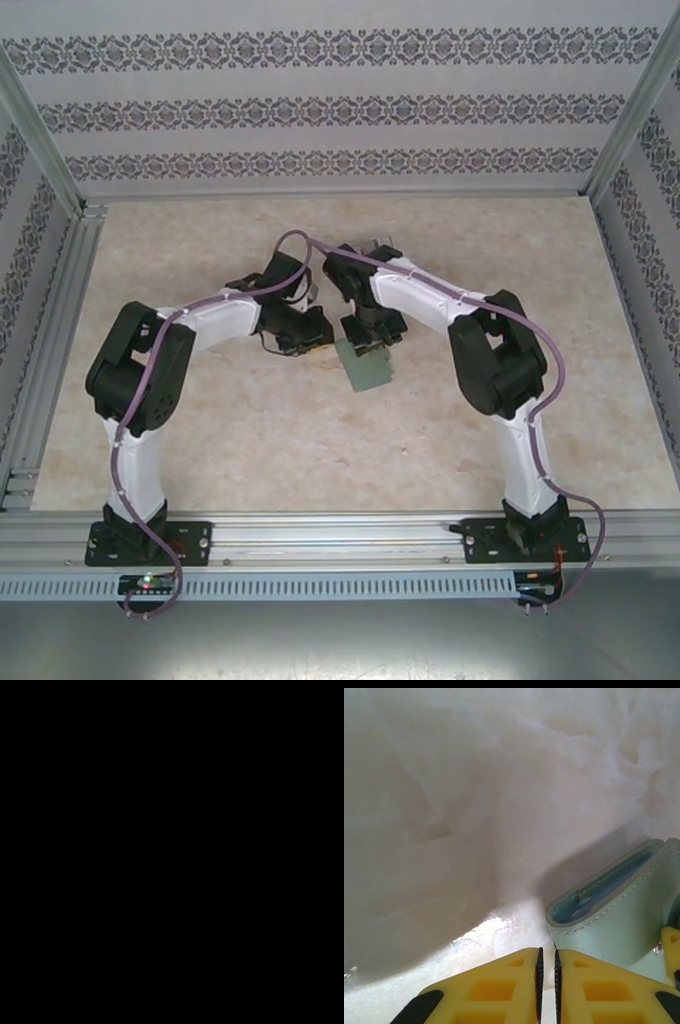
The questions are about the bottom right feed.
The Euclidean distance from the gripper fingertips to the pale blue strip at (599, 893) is 4.1 cm.
